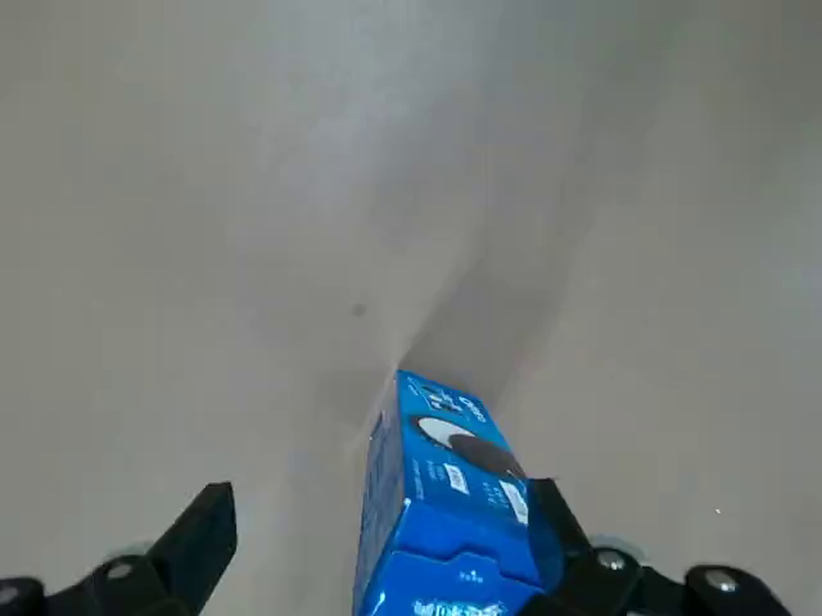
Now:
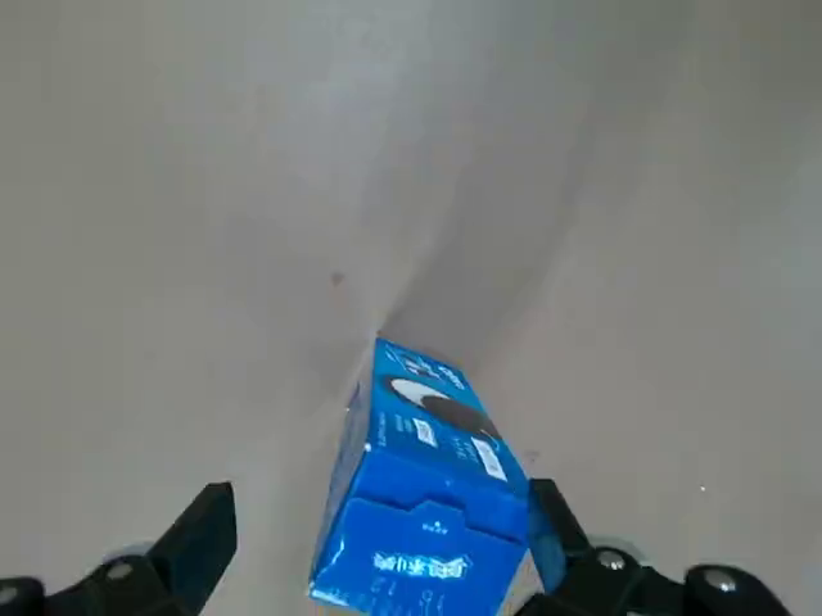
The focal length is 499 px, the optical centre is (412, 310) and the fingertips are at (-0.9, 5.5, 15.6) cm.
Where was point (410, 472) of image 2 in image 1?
[447, 524]
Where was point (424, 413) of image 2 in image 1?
[452, 456]
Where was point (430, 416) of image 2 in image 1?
[459, 458]
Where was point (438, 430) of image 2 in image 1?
[468, 474]
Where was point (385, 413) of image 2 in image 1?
[418, 460]
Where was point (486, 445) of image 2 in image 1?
[513, 488]
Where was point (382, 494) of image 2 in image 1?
[420, 546]
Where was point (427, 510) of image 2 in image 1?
[463, 560]
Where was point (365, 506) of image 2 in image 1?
[405, 558]
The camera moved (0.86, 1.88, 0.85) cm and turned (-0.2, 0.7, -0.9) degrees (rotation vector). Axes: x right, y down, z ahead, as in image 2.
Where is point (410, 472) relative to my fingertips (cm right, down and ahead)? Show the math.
Same point in image 1: (447, 524)
Lens distortion: small
With the camera's turn undone = (447, 524) rotated by (0.2, -0.7, 0.9) degrees = (437, 522)
Shift in y = 522 − 472 = 50 px
Pixels from centre = 522 − 310 = 212 px
Depth = (focal length × move down − pixels from centre × move ahead) ÷ shift = (499 × 1.88 − 212 × 0.85) ÷ 50 = (938.12 − 180.2) ÷ 50 = 757.92 ÷ 50 = 15.2 cm
Right of the camera = (x − centre x) × depth ÷ focal length = (410 − 412) × 15.2 ÷ 499 = -0.1 cm
Down from the camera = (y − centre y) × depth ÷ focal length = (472 − 310) × 15.2 ÷ 499 = 4.9 cm
Offset = (right, down, depth) − fingertips = (-0.1, 4.9, 15.2) − (-0.9, 5.5, 15.6) = (0.8, -0.6, -0.4) cm
Between the fingers? yes
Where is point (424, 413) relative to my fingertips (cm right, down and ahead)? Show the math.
Same point in image 1: (452, 456)
Lens distortion: small
With the camera's turn undone = (452, 456) rotated by (0.2, -0.7, 0.9) degrees = (444, 455)
Shift in y = 455 − 413 = 42 px
Pixels from centre = 455 − 310 = 145 px
Depth = (focal length × move down − pixels from centre × move ahead) ÷ shift = (499 × 1.88 − 145 × 0.85) ÷ 42 = (938.12 − 123.25) ÷ 42 = 814.87 ÷ 42 = 19.4 cm
Right of the camera = (x − centre x) × depth ÷ focal length = (424 − 412) × 19.4 ÷ 499 = 0.5 cm
Down from the camera = (y − centre y) × depth ÷ focal length = (413 − 310) × 19.4 ÷ 499 = 4.0 cm
Offset = (right, down, depth) − fingertips = (0.5, 4.0, 19.4) − (-0.9, 5.5, 15.6) = (1.4, -1.5, 3.8) cm
Between the fingers? no
